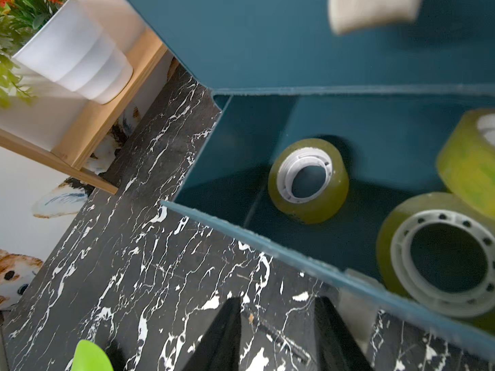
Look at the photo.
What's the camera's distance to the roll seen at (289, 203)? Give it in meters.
0.156 meters
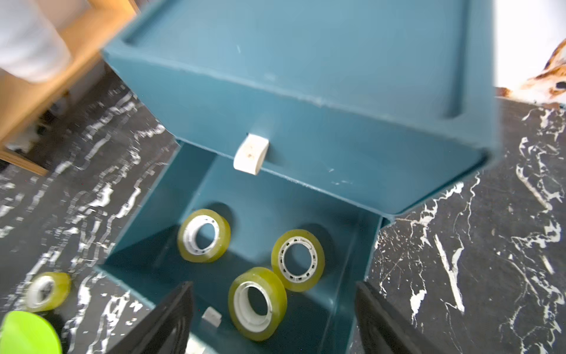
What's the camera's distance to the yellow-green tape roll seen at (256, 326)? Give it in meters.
0.162 meters
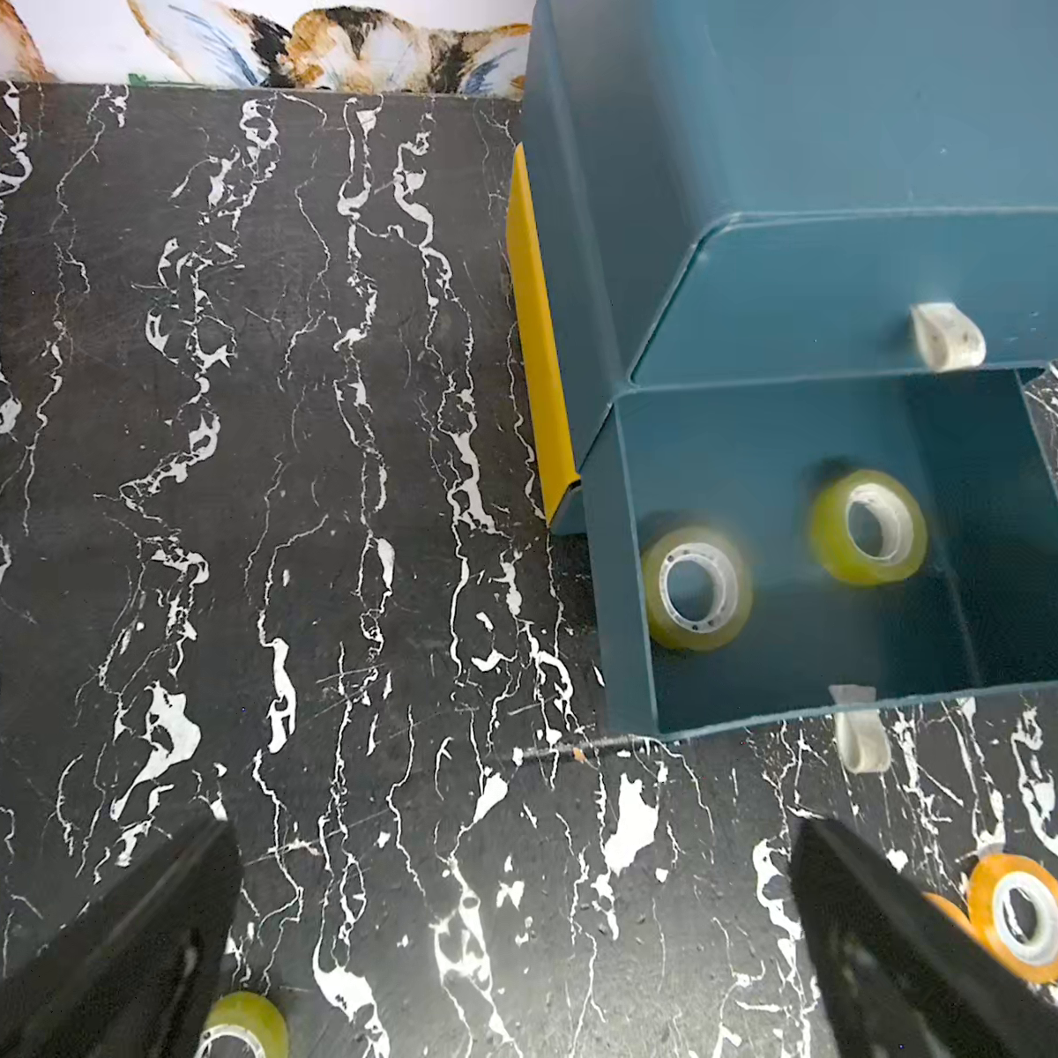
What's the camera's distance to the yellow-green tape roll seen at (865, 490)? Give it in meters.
0.281 meters
